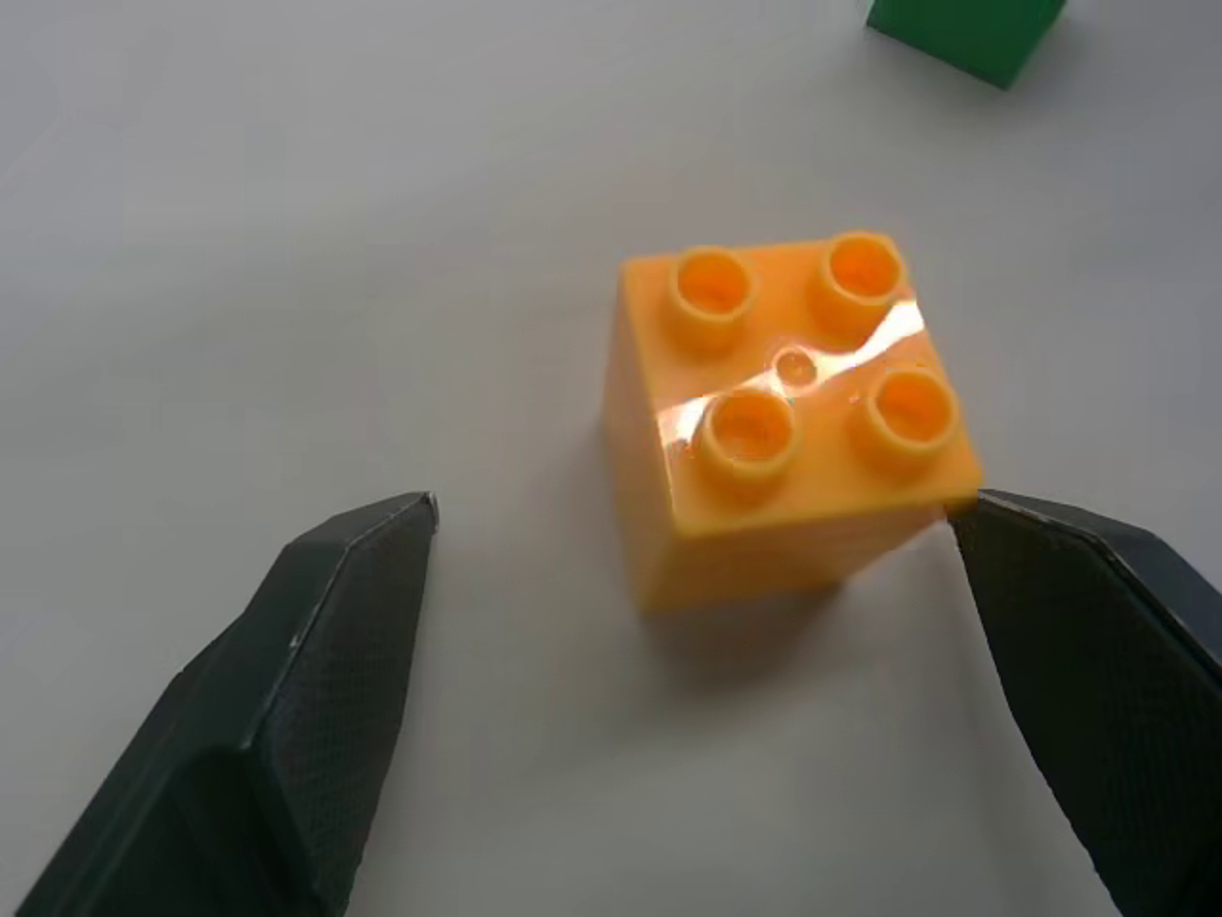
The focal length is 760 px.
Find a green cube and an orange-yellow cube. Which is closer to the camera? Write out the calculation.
Green cube: pixel (986, 39), depth ≈ 14.0 cm
Orange-yellow cube: pixel (787, 438), depth ≈ 7.4 cm
Compare the depths: 7.4 < 14.0
Closer to the camera: orange-yellow cube
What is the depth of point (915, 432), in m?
0.08
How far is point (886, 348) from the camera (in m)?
0.08
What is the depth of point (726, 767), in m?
0.09
